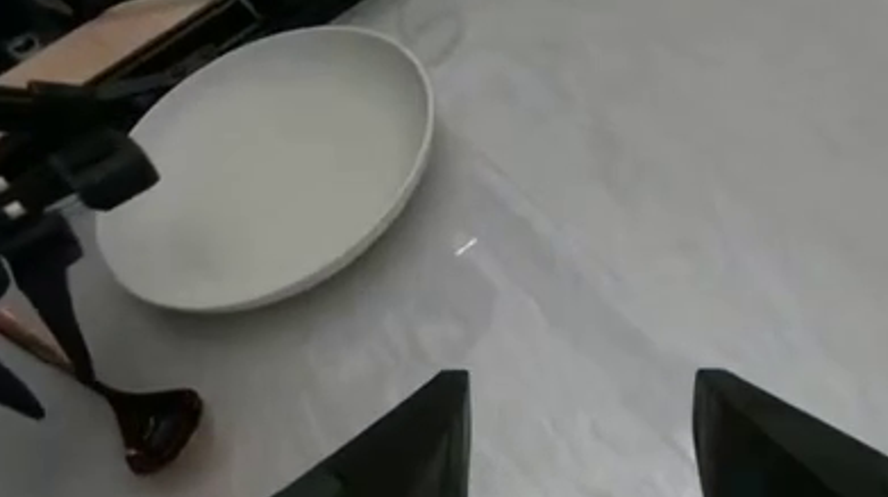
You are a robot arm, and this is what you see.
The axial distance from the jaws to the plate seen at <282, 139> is 12.8in.
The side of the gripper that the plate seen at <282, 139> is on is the left.
